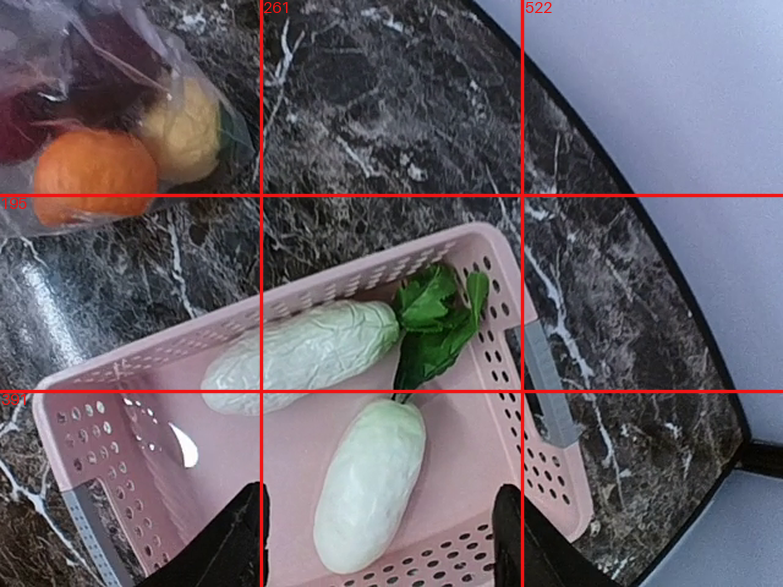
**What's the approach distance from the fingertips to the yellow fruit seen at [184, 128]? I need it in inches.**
7.3

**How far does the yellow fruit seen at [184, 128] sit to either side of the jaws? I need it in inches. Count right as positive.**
-4.8

